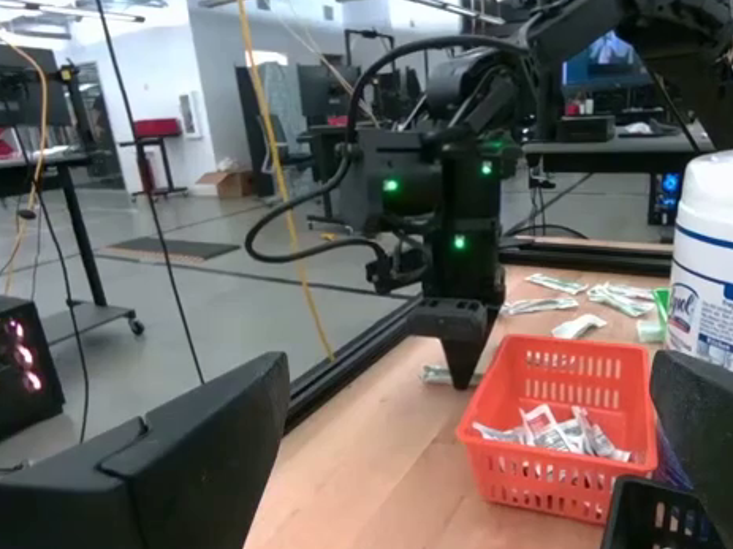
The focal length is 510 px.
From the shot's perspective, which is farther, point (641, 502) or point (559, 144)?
point (559, 144)

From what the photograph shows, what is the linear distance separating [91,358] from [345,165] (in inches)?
94.21

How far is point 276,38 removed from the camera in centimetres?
495.6

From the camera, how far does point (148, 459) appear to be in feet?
0.22

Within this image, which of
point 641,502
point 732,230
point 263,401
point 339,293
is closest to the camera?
point 263,401

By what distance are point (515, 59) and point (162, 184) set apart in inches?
223.02

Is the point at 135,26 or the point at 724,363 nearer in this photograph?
the point at 724,363

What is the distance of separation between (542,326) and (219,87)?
17.391 ft

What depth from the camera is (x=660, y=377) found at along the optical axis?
0.10 metres

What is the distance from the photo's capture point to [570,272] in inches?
29.14

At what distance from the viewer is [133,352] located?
2.40 meters

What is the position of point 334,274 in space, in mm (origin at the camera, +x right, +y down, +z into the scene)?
(-182, 0, 3150)

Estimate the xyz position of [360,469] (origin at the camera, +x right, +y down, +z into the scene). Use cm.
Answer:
(-0.4, 14.3, 37.6)

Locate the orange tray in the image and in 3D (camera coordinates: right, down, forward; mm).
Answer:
(554,424), at (135, 107, 352)

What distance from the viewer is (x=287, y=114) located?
432.1 centimetres

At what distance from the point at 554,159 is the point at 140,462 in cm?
114.3

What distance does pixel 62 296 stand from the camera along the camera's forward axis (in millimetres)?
3079

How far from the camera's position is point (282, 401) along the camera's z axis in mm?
105
